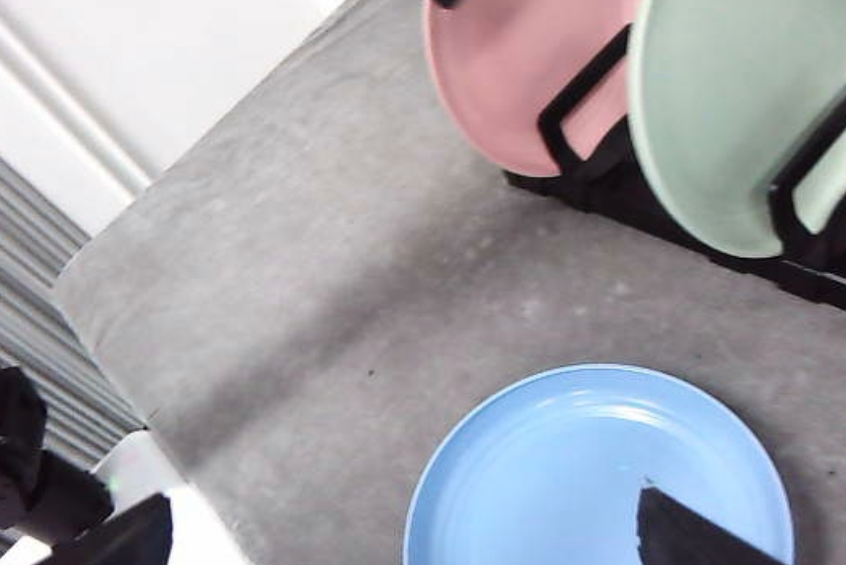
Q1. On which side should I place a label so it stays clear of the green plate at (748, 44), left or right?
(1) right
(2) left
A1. 2

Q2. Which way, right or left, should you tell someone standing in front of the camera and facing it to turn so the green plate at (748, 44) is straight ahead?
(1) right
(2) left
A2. 2

